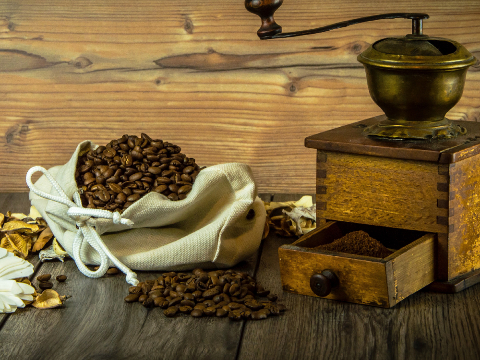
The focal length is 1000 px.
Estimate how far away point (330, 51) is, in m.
1.04
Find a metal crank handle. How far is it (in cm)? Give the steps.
Location: (275, 30)
Endpoints: (244, 4), (422, 23)
Span in pixels = √((422 − 244)² + (23 − 4)²) = 179 px
Actual span ≈ 14.0 cm
Distance from the camera = focal length × actual span / span in pixels = 1000 × 14.0 / 179 = 78.2 cm
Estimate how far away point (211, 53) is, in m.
1.06
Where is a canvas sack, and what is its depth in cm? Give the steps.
Location: (154, 222)
Endpoints: (42, 214), (263, 225)
Span in pixels = √((263 − 42)² + (225 − 214)²) = 221 px
Actual span ≈ 18.2 cm
Distance from the camera = focal length × actual span / span in pixels = 1000 × 18.2 / 221 = 82.4 cm
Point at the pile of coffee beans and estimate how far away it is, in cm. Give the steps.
Location: (207, 295)
Endpoints: (128, 289), (285, 306)
Span in pixels = √((285 − 128)² + (306 − 289)²) = 158 px
Actual span ≈ 11.9 cm
Distance from the camera = focal length × actual span / span in pixels = 1000 × 11.9 / 158 = 75.3 cm
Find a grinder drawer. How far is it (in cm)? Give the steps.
Location: (359, 268)
Endpoints: (281, 267), (435, 263)
Span in pixels = √((435 − 281)² + (267 − 263)²) = 154 px
Actual span ≈ 11.4 cm
Distance from the camera = focal length × actual span / span in pixels = 1000 × 11.4 / 154 = 74.0 cm
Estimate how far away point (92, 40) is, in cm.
106.9
